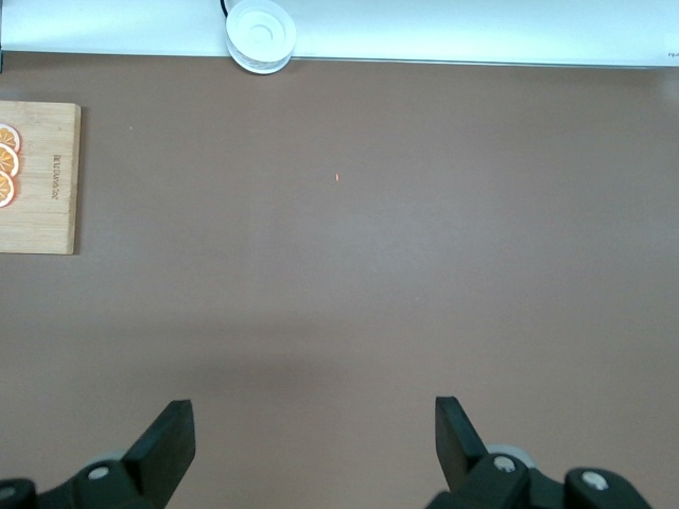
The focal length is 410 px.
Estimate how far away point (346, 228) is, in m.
0.649
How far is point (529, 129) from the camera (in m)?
0.656
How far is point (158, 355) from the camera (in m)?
0.641
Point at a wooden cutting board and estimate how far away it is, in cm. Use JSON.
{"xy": [38, 217], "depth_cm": 62.1}
